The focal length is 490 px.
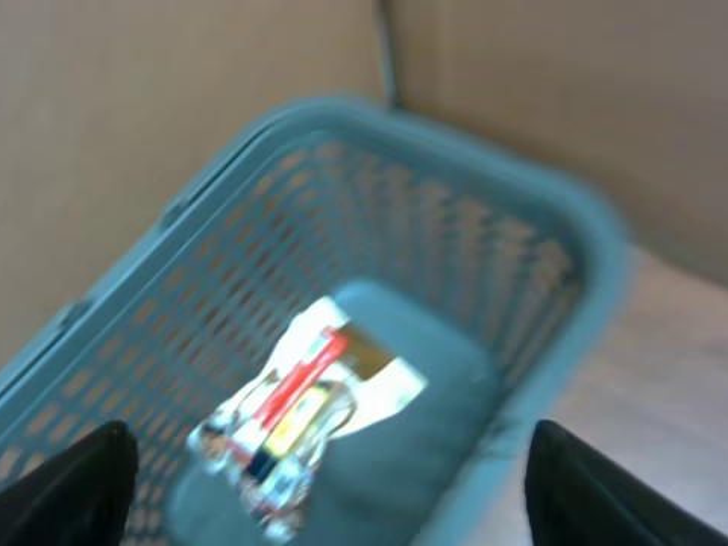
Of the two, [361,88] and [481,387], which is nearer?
[481,387]

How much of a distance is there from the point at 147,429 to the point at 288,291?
19.6 centimetres

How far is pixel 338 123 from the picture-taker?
0.417 m

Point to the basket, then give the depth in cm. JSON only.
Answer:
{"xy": [475, 241], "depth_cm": 41.4}

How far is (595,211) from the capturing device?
1.024ft

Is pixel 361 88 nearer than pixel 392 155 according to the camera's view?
No

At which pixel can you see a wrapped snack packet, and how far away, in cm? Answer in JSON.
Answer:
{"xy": [291, 402], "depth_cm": 49.9}

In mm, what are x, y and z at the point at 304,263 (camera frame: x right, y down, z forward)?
(-66, -11, 530)

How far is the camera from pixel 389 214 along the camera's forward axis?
0.473m

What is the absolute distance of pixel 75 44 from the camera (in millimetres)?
375

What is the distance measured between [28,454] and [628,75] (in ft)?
2.001

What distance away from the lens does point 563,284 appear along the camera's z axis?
0.350 metres

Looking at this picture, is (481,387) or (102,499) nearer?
(102,499)

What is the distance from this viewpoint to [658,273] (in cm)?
59.1

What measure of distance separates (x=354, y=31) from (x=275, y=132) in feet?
0.986

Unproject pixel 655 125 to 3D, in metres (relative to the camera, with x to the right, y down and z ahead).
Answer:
(0.285, -0.145, 0.504)

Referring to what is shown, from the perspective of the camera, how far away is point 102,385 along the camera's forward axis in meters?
0.385

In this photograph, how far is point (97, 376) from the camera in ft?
1.235

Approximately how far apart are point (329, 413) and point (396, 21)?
1.629 feet
